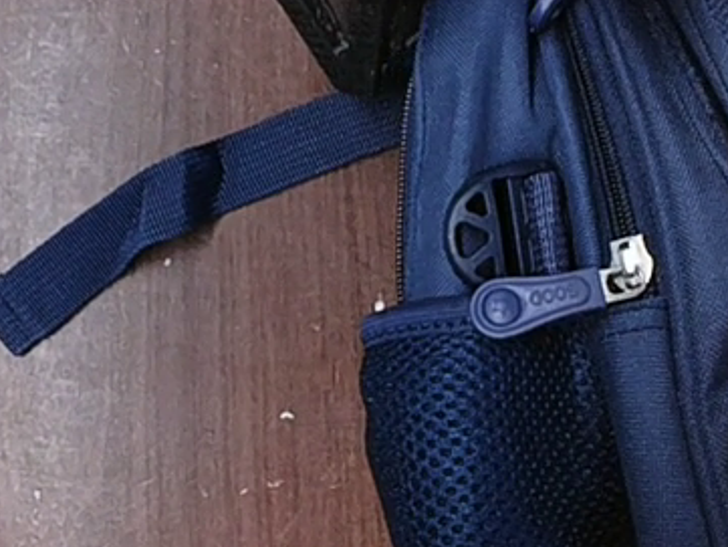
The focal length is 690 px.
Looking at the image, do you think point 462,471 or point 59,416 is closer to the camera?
point 462,471

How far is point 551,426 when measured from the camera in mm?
151

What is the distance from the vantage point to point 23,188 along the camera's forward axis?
0.207 metres

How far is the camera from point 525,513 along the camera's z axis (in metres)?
0.140

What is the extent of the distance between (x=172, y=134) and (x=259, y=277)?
5.6cm

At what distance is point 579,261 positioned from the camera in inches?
6.11

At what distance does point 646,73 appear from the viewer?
0.156 m

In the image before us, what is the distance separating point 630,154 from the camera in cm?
15.4

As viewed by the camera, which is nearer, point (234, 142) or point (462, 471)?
point (462, 471)

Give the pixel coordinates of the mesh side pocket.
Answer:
(484, 443)

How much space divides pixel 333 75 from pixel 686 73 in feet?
0.320

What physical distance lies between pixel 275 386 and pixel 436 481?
0.274 feet

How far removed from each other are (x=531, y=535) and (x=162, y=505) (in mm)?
120

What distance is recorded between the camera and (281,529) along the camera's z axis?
207 mm

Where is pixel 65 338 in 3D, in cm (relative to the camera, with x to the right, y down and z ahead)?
(-9.5, 2.2, 20.4)

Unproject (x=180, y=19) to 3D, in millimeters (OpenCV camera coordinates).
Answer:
(-63, -88, 220)

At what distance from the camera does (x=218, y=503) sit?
206 mm

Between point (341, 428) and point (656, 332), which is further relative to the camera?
point (341, 428)
